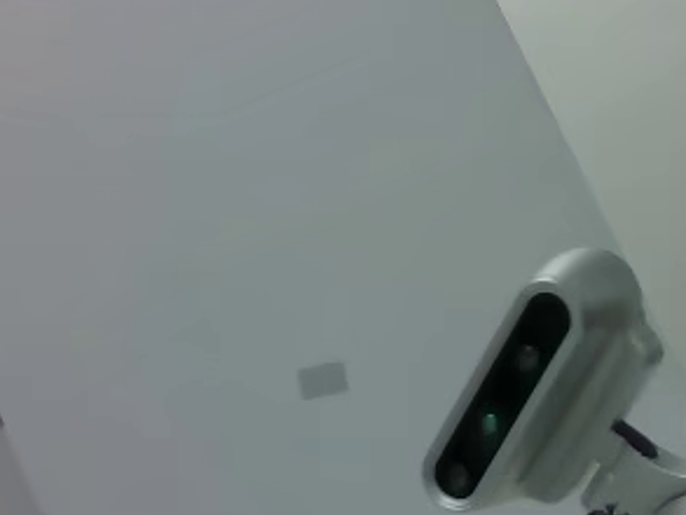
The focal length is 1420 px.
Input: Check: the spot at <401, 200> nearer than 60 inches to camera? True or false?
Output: True
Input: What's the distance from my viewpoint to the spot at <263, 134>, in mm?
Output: 916 millimeters
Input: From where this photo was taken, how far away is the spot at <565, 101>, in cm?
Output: 221.3 centimeters
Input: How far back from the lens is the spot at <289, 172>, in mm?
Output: 916 millimeters
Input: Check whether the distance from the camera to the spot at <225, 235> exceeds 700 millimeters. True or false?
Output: True
